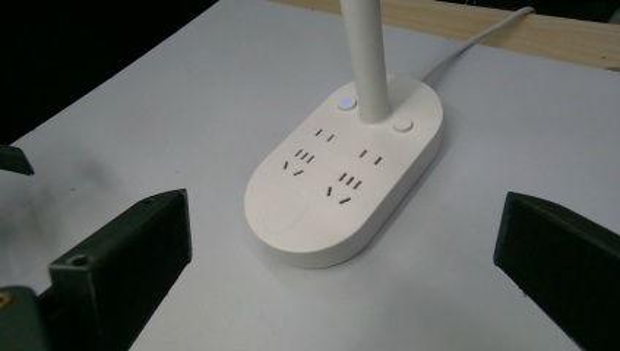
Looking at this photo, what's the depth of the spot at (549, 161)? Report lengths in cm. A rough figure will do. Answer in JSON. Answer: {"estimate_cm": 22}
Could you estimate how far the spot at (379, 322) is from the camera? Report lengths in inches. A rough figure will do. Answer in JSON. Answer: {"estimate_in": 7}
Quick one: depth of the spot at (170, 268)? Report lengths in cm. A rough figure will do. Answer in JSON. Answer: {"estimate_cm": 8}
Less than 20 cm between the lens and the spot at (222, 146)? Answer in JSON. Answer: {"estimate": false}
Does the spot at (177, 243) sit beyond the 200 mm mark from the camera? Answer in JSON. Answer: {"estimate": false}
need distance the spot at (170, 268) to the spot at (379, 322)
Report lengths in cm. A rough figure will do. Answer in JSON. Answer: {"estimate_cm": 15}
